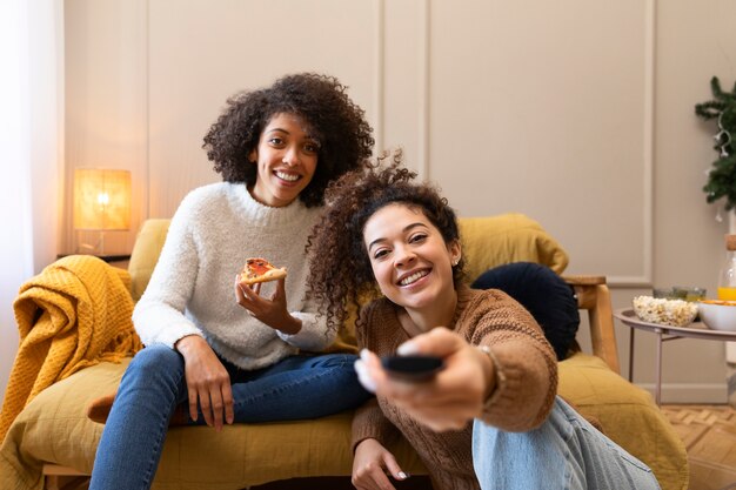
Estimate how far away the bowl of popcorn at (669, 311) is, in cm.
166.9
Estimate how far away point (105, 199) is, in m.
2.42
